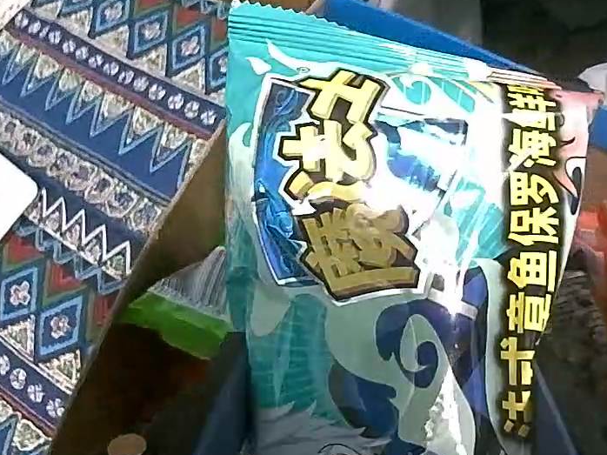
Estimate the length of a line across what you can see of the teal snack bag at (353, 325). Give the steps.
Physical size ≈ 6.6 cm
Edge pixels: (228, 313), (538, 344)
Apparent size = √((538 − 228)² + (344 − 313)²) = 312 px
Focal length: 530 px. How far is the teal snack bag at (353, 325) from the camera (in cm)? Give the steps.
Distance from the camera = focal length × physical size / apparent size = 530 × 6.6 / 312 = 11.2 cm
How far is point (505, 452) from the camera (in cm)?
10.3
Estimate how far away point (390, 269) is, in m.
0.11
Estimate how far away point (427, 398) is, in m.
0.10
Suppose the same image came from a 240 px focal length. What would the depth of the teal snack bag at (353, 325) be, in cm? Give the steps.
Distance from the camera = focal length × physical size / apparent size = 240 × 6.6 / 312 = 5.1 cm
